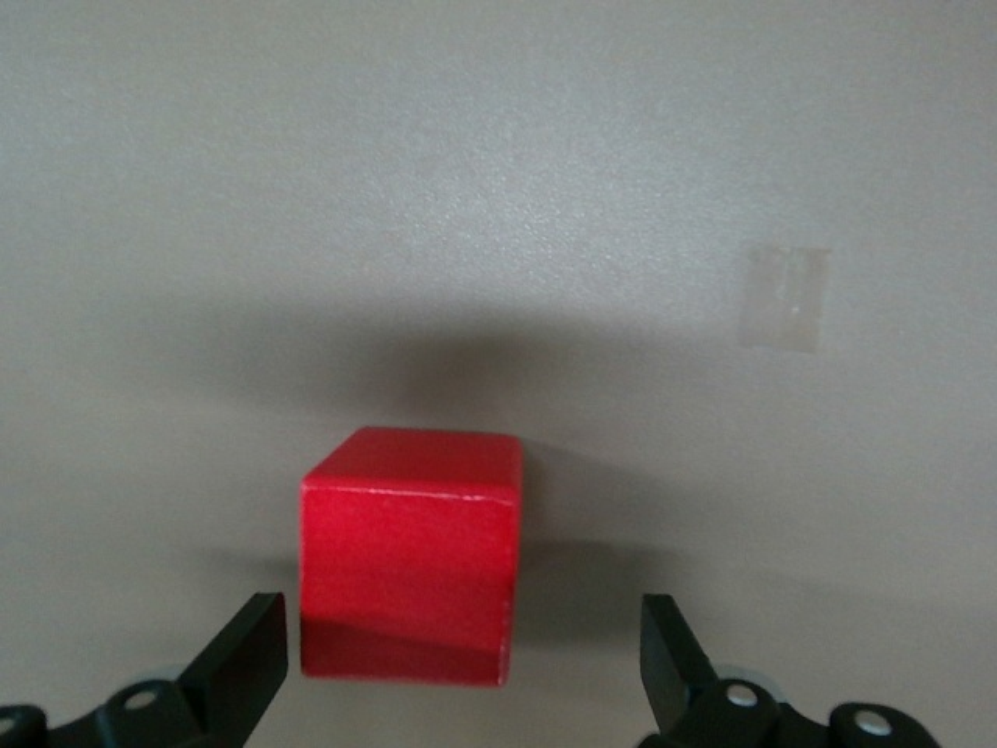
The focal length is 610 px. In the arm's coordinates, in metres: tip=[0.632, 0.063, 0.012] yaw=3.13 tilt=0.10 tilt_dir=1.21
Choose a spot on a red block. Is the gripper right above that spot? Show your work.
Red block: at (410, 577)
Spot straight below the gripper: (465, 609)
Offset right in the image ≈ -0.010 m
Offset up in the image ≈ 0.021 m
Image right, in the arm's axes = (cos(yaw), sin(yaw)) = (cos(3.13), sin(3.13)) = (-1.000, 0.012)
Image up, in the arm's axes = (-sin(yaw), cos(yaw)) = (-0.012, -1.000)
Move = offset right × image right + offset up × image up = -0.010 × (-1.000, 0.012) + 0.021 × (-0.012, -1.000) = (0.010, -0.021) m
Target = tip + move = (0.632, 0.063) + (0.010, -0.021) = (0.642, 0.042) m
Length of the move = √(0.010² + (-0.021)²) = 0.023 m
Lined up (within 0.02 m)? 0.023 ≥ 0.02, so no
